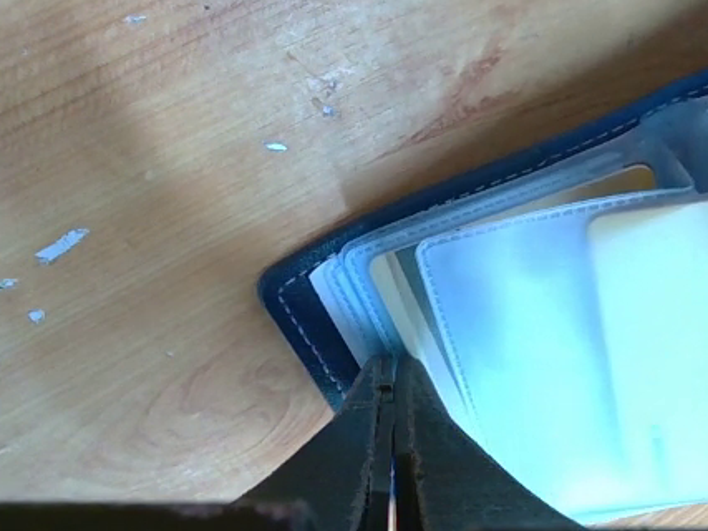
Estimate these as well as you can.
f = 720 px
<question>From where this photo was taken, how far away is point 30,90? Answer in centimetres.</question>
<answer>10.6 centimetres.</answer>
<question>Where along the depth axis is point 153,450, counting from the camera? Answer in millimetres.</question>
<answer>142 millimetres.</answer>
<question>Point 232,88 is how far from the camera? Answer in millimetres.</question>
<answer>116 millimetres.</answer>
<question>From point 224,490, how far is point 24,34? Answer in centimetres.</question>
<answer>9.7 centimetres.</answer>
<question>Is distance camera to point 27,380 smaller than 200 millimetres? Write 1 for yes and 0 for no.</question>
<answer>1</answer>
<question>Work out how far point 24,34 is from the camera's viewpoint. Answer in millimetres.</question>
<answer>102 millimetres.</answer>
